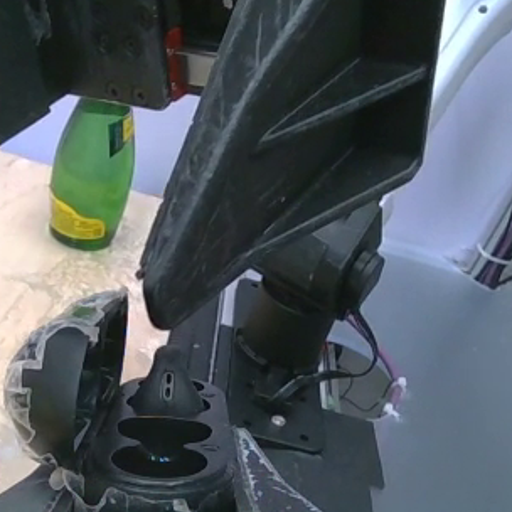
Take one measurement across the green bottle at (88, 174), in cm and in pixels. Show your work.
True span: about 6.4 cm
Opposite edges: (55, 168), (131, 182)
Apparent span = sqrt((131 - 55)^2 + (182 - 168)^2) = 77 px
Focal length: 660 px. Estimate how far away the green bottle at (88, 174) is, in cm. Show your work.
Depth = focal length * true span / apparent span = 660 * 6.4 / 77 = 54.9 cm
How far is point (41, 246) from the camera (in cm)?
57.0
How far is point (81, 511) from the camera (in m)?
0.102
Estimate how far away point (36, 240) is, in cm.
57.7
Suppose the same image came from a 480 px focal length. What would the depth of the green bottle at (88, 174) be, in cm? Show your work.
Depth = focal length * true span / apparent span = 480 * 6.4 / 77 = 39.9 cm
